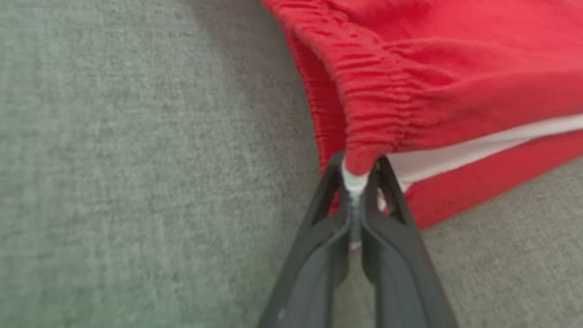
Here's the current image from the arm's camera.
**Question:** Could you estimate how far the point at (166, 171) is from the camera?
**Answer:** 10.2 cm.

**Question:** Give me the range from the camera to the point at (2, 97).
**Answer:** 10.0 cm.

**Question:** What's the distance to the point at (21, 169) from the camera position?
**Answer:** 9.2 cm.

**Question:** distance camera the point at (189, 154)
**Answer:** 10.7 cm.

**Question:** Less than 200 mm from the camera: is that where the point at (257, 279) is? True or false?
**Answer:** True.

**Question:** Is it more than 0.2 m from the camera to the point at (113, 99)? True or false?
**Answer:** False.

